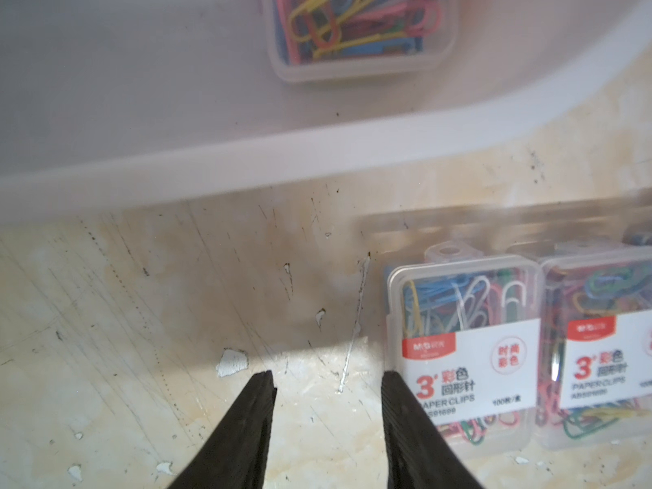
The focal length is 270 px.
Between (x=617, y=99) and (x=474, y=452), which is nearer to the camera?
(x=617, y=99)

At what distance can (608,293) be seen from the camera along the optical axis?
0.097 metres

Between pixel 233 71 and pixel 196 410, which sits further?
pixel 196 410

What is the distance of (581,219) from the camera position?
115 millimetres

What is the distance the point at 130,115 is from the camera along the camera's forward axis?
0.286 ft

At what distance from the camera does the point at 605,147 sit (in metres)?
0.110

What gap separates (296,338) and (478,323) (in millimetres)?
67

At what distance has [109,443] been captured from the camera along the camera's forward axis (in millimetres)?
114

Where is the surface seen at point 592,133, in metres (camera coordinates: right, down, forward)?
(0.105, -0.041, 0.108)

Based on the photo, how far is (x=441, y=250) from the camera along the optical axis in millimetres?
111

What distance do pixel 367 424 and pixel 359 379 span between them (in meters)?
0.022

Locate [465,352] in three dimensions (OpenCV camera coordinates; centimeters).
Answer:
(4.6, 3.3, 9.2)

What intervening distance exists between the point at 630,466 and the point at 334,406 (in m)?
0.162

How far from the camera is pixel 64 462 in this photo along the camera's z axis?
0.114 meters

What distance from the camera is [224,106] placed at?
8.9cm

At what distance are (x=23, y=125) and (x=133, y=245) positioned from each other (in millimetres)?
47

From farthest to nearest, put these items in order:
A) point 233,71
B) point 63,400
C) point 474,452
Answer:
point 474,452, point 63,400, point 233,71

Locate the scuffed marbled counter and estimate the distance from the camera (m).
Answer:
(97, 339), 0.104 m
